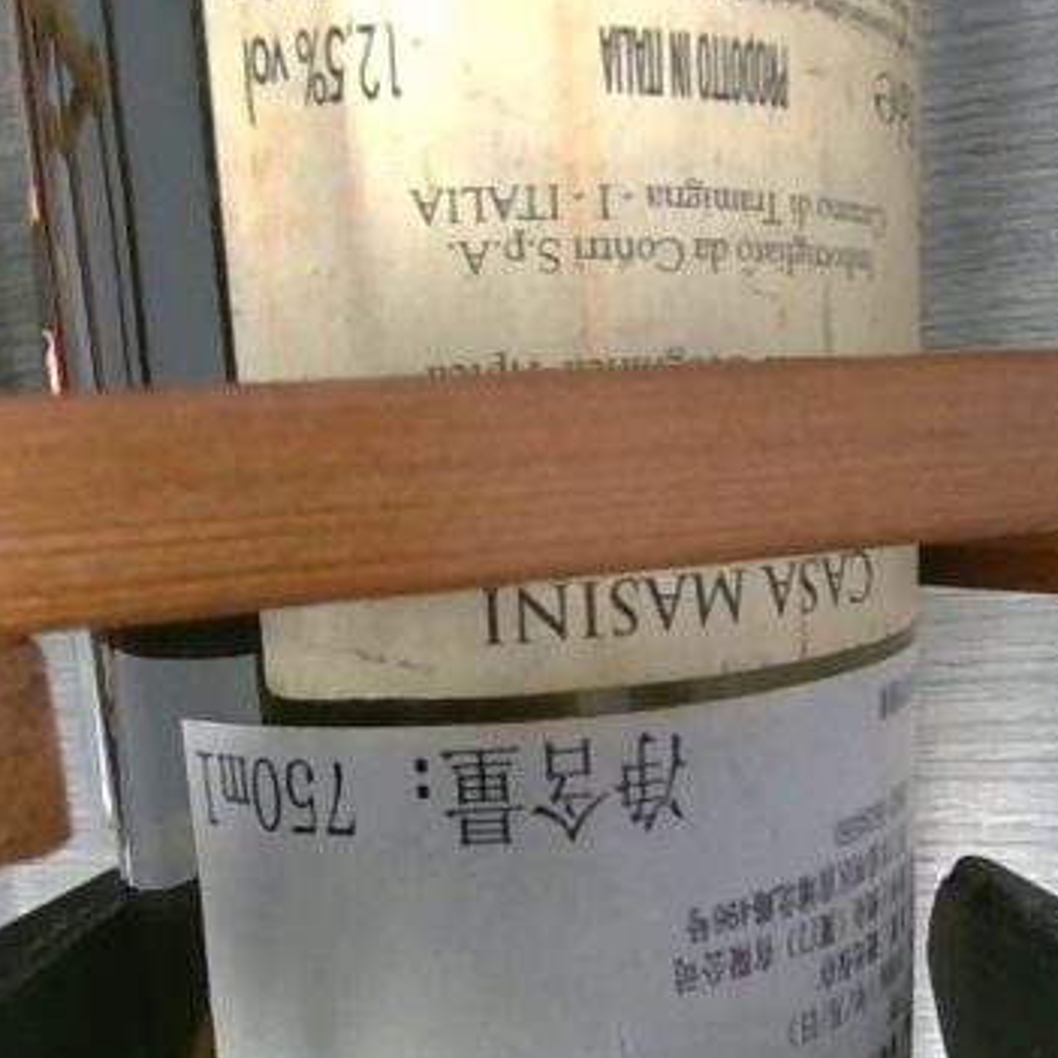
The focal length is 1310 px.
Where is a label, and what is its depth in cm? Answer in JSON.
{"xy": [565, 917], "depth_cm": 8.9}
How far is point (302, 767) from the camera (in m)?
0.09
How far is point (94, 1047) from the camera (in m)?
0.12
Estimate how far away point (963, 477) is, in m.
0.07
